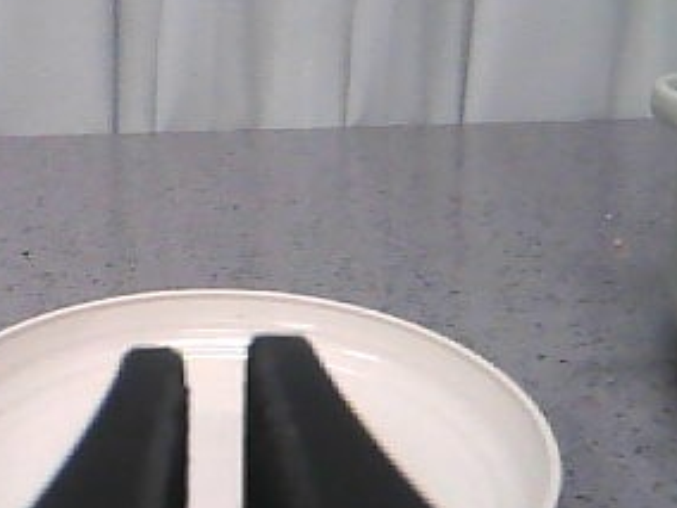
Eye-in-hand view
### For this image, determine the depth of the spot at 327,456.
The spot at 327,456 sits about 9.5cm away.

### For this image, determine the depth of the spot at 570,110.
The spot at 570,110 sits about 85.4cm away.

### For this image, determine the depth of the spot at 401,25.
The spot at 401,25 sits about 79.9cm away.

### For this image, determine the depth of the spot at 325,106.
The spot at 325,106 sits about 81.8cm away.

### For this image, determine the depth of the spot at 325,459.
The spot at 325,459 sits about 9.5cm away.

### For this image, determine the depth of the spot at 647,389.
The spot at 647,389 sits about 47.0cm away.

